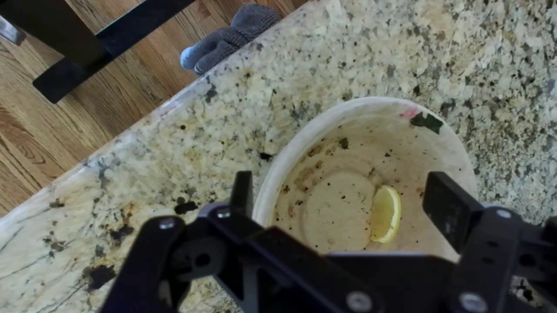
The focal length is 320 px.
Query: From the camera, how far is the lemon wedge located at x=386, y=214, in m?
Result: 0.288 meters.
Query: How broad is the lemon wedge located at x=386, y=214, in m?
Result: The lemon wedge located at x=386, y=214: about 0.026 meters.
